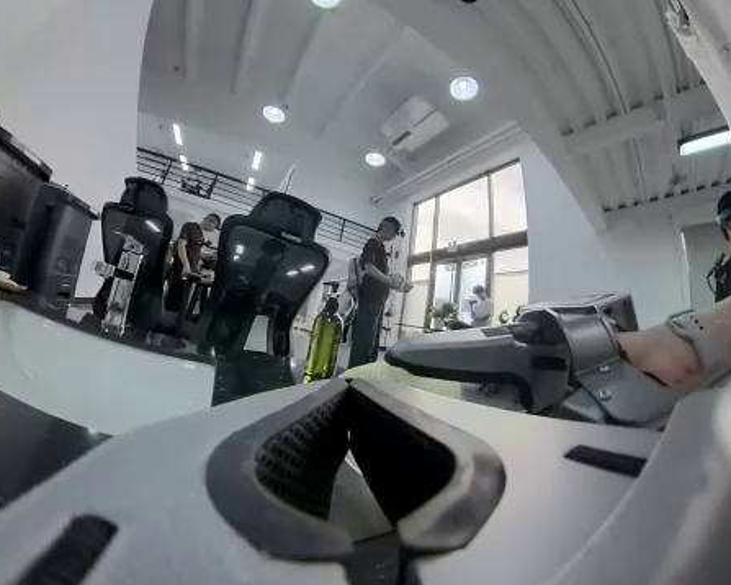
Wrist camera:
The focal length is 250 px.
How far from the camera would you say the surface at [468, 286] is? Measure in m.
Estimated at 4.545 meters.

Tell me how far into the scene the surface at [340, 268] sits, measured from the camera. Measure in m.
The camera is 5.747 meters from the surface at [340, 268].

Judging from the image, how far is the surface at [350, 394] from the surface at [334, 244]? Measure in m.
Approximately 5.843 meters.

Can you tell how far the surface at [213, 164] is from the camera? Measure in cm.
Estimated at 475.3 centimeters.

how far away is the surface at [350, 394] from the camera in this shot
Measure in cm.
8.5 centimeters or so.

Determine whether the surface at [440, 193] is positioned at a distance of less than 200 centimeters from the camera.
no

